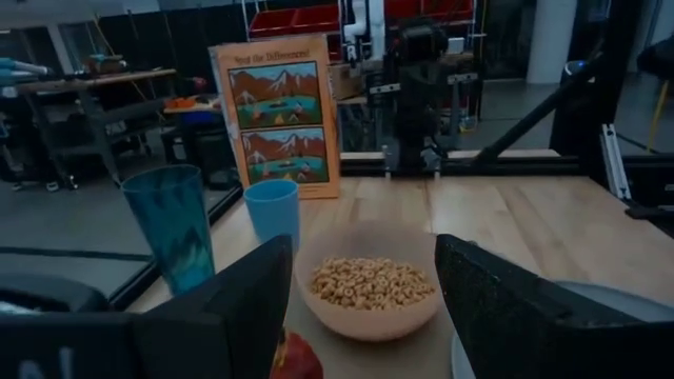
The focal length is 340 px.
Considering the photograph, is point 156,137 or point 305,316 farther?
point 156,137

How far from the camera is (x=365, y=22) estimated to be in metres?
2.633

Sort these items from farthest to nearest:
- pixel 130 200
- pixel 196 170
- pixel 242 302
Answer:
pixel 196 170, pixel 130 200, pixel 242 302

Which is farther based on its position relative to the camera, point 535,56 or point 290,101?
point 535,56

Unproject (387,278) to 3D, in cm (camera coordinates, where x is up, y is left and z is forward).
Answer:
(-9.6, -5.3, 38.2)

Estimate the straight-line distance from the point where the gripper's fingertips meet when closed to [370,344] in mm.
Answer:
285

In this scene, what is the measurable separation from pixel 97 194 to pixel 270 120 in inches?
135.00

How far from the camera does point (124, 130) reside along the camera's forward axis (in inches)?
146.25

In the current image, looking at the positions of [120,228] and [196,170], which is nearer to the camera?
[196,170]

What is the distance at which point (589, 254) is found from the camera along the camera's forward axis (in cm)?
47.2

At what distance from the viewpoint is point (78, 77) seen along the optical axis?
3211mm

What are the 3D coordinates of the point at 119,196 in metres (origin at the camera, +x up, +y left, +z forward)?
(-0.037, 2.072, 3.187)

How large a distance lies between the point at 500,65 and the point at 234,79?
17.405ft

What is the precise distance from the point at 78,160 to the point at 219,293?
4341 millimetres

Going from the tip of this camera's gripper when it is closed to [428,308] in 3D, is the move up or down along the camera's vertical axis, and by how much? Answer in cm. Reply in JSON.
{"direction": "down", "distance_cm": 9.1}

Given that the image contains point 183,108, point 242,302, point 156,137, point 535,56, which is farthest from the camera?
point 535,56

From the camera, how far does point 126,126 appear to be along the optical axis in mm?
3793

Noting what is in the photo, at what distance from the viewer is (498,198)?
65.8cm

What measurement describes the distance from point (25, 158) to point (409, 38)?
4.311 m

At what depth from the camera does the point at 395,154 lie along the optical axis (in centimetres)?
79.1

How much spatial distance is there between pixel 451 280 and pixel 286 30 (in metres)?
4.101

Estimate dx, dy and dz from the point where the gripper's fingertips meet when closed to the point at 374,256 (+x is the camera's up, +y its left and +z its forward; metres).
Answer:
(-0.066, -0.036, 0.344)

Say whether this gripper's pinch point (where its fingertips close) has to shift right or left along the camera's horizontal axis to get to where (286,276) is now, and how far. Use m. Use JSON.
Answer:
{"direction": "left", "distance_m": 0.025}

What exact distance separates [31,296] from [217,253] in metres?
0.336

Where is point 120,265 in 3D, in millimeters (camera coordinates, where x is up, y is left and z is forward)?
(-462, 1378, 2127)

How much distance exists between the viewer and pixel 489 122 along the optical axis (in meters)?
4.266

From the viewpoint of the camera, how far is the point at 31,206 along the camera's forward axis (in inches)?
122.63
